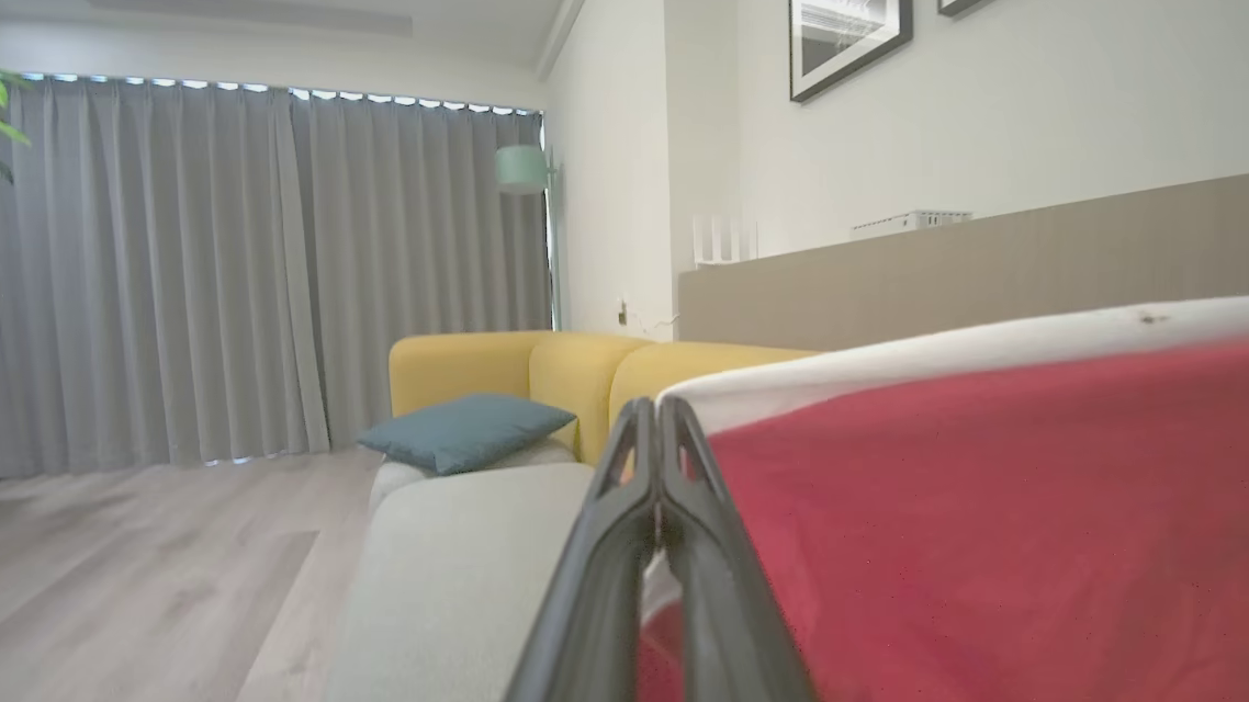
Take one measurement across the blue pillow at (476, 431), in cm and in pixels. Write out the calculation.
Physical size ≈ 49.0 cm
Edges: (389, 457), (555, 408)
Size in pixels = √((555 − 389)² + (457 − 408)²) = 173 px
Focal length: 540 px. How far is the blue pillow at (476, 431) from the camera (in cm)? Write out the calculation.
Distance from the camera = focal length × physical size / size in pixels = 540 × 49.0 / 173 = 152.9 cm
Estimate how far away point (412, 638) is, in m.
0.661
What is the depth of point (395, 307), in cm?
325.8
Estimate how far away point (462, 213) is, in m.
3.366
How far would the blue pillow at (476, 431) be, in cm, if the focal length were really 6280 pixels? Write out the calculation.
Distance from the camera = focal length × physical size / size in pixels = 6280 × 49.0 / 173 = 1778.7 cm
